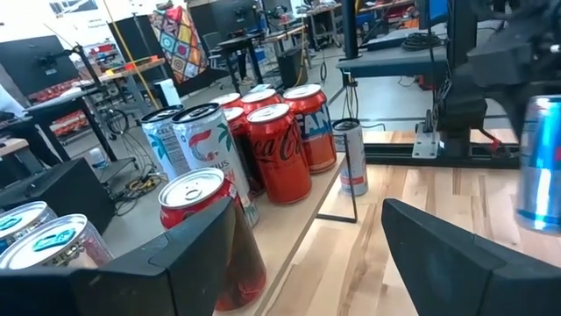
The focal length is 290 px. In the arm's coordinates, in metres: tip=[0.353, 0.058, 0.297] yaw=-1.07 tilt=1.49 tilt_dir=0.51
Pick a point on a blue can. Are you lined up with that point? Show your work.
Blue can: at (538, 203)
Spot straight below the gripper: below the image
Offset right in the image ~ 0.221 m
Offset up in the image ~ 0.145 m
Image right, in the arm's axes = (cos(yaw), sin(yaw)) = (cos(-1.07), sin(-1.07)) = (0.480, -0.877)
Image up, in the arm's axes = (-sin(yaw), cos(yaw)) = (0.877, 0.480)
Move = offset right * image right + offset up * image up = 0.221 * (0.480, -0.877) + 0.145 * (0.877, 0.480) = (0.233, -0.124) m
New position = tip + move = (0.353, 0.058) + (0.233, -0.124) = (0.586, -0.066) m
Distance to move = sqrt(0.233**2 + (-0.124)**2) = 0.264 m
Lined up (within 0.02 m)? 0.264 >= 0.02, so no
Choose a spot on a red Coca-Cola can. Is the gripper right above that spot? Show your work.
Red Coca-Cola can: at (275, 137)
Spot straight below the gripper: below the image
Offset right in the image ~ -0.029 m
Offset up in the image ~ 0.226 m
Image right, in the arm's axes = (cos(yaw), sin(yaw)) = (cos(-1.07), sin(-1.07)) = (0.480, -0.877)
Image up, in the arm's axes = (-sin(yaw), cos(yaw)) = (0.877, 0.480)
Move = offset right * image right + offset up * image up = -0.029 * (0.480, -0.877) + 0.226 * (0.877, 0.480) = (0.184, 0.134) m
New position = tip + move = (0.353, 0.058) + (0.184, 0.134) = (0.537, 0.192) m
Distance to move = sqrt(0.184**2 + 0.134**2) = 0.228 m
Lined up (within 0.02 m)? 0.228 >= 0.02, so no
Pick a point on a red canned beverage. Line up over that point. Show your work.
Red canned beverage: at (256, 100)
Spot straight below the gripper: below the image
Offset right in the image ~ -0.054 m
Offset up in the image ~ 0.326 m
Image right, in the arm's axes = (cos(yaw), sin(yaw)) = (cos(-1.07), sin(-1.07)) = (0.480, -0.877)
Image up, in the arm's axes = (-sin(yaw), cos(yaw)) = (0.877, 0.480)
Move = offset right * image right + offset up * image up = -0.054 * (0.480, -0.877) + 0.326 * (0.877, 0.480) = (0.260, 0.204) m
New position = tip + move = (0.353, 0.058) + (0.260, 0.204) = (0.613, 0.262) m
Distance to move = sqrt(0.260**2 + 0.204**2) = 0.330 m
Lined up before moving (within 0.02 m)? 0.330 >= 0.02, so no
